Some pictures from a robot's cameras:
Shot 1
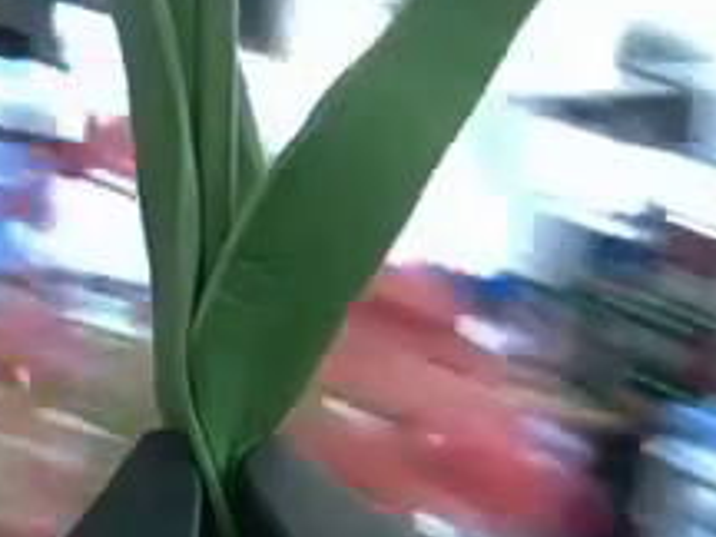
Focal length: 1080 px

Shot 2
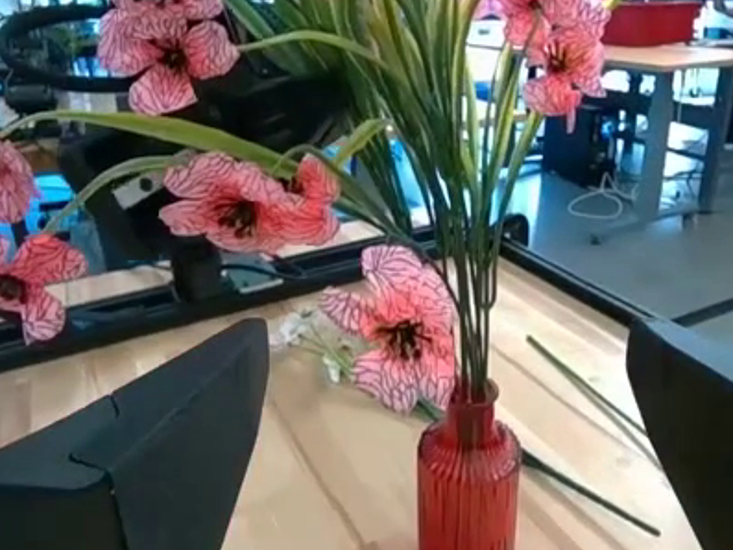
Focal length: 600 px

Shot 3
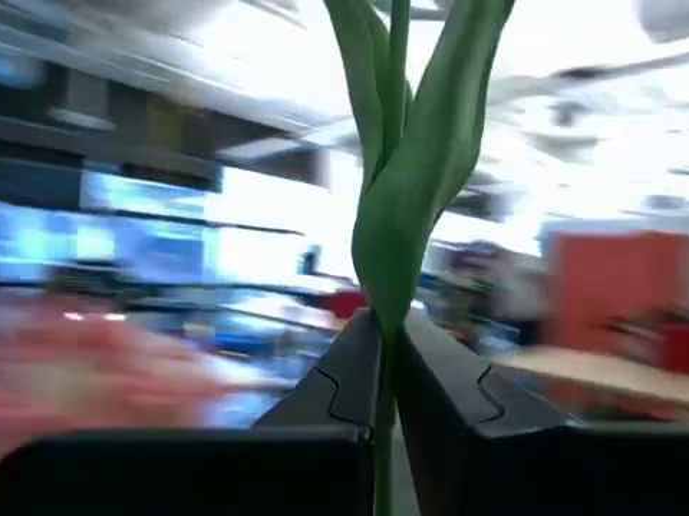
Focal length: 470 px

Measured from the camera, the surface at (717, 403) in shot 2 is 7.9 centimetres away.
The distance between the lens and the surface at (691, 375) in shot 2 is 8.5 centimetres.
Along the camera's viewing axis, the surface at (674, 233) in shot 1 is 391.0 centimetres out.
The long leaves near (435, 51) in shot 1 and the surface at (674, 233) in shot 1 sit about 393.5 centimetres from each other.
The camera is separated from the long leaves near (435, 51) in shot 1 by 11.1 centimetres.
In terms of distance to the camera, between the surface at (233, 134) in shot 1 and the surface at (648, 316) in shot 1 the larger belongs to the surface at (648, 316) in shot 1.
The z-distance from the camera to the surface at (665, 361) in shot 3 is 203.1 centimetres.
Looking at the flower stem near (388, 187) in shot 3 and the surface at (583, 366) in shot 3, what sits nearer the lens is the flower stem near (388, 187) in shot 3.
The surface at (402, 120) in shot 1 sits 10.9 centimetres from the camera.
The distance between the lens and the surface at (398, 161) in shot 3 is 9.8 centimetres.
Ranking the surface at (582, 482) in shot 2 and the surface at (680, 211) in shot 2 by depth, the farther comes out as the surface at (680, 211) in shot 2.
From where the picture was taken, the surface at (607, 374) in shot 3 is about 195.0 centimetres away.
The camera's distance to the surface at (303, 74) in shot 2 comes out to 27.3 centimetres.
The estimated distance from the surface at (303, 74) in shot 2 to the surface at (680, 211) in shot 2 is 314.4 centimetres.
